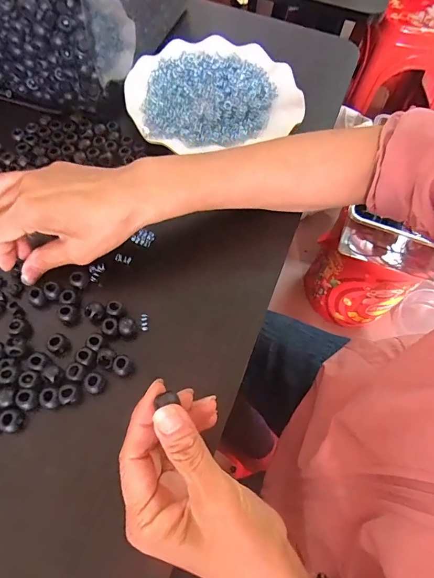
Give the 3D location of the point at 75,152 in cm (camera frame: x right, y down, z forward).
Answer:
(-14.3, -13.8, 39.0)

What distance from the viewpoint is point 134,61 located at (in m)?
0.443

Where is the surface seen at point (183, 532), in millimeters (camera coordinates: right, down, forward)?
(-18, 130, 208)

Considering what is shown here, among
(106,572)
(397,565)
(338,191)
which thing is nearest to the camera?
(397,565)

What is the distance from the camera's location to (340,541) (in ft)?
1.014

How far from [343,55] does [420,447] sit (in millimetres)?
498

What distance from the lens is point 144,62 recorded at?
0.433 meters

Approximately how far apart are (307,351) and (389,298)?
52.7 cm

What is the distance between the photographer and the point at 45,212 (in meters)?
0.277

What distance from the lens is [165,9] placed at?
45.9cm

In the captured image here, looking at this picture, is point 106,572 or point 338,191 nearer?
point 106,572

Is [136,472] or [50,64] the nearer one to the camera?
[136,472]

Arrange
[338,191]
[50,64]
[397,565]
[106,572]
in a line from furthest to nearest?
1. [50,64]
2. [338,191]
3. [106,572]
4. [397,565]

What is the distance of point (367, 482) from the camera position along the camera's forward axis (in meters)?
0.308

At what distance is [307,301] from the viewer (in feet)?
3.915

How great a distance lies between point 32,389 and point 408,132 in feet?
1.150

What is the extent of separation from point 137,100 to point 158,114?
0.037 m

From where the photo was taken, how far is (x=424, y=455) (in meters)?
0.246

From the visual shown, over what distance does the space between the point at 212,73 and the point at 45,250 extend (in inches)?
11.17

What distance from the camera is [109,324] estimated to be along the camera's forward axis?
309 millimetres

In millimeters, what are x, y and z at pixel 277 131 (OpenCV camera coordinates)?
(64, -166, 410)

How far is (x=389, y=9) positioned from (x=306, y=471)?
1275 mm

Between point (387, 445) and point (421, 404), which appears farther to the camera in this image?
point (387, 445)
